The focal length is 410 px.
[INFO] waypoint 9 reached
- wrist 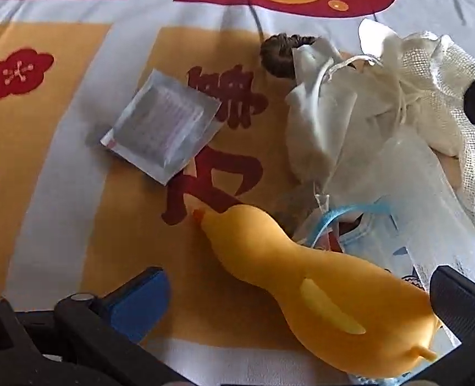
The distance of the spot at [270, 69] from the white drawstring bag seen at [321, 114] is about 3.3 in.
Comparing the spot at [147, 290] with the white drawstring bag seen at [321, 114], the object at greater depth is the white drawstring bag seen at [321, 114].
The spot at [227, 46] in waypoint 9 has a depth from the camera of 11.2 in.
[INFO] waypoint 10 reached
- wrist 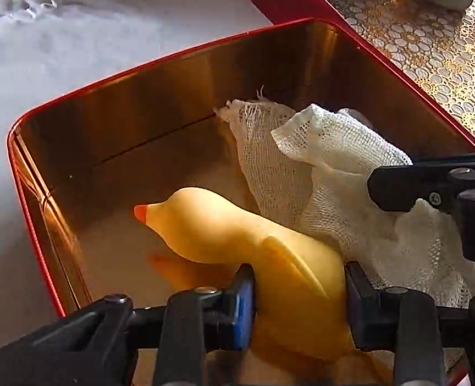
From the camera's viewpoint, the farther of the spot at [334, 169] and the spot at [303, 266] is the spot at [334, 169].
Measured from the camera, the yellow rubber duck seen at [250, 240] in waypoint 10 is 5.6 in away.
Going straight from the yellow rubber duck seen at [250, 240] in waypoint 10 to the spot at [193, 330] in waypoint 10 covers 2.5 in.
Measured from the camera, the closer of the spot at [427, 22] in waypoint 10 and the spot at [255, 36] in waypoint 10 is the spot at [255, 36] in waypoint 10.
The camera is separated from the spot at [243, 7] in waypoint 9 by 12.5 in.
